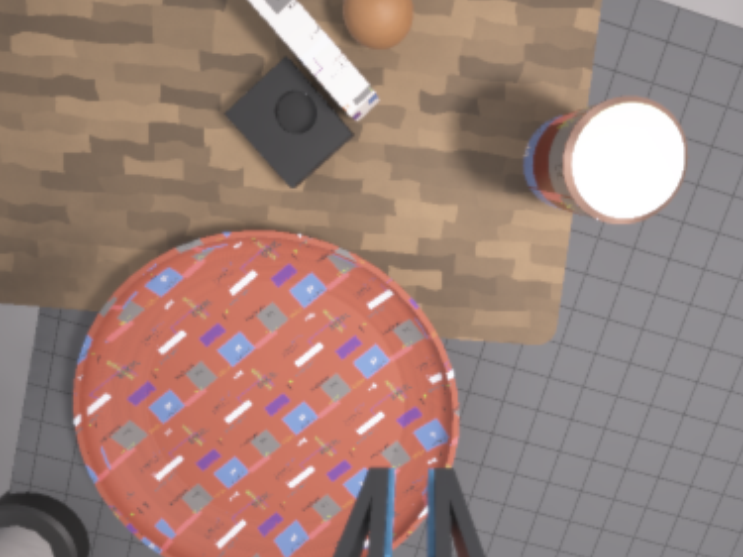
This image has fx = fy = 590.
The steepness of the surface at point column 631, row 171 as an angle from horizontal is 0 degrees.
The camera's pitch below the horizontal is 79 degrees.
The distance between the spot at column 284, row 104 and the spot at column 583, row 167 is 21 centimeters.
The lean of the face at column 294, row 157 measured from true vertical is 90 degrees.
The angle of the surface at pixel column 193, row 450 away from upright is 90 degrees.
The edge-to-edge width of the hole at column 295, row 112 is 3 centimeters.
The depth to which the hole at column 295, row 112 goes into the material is 1 centimeter.
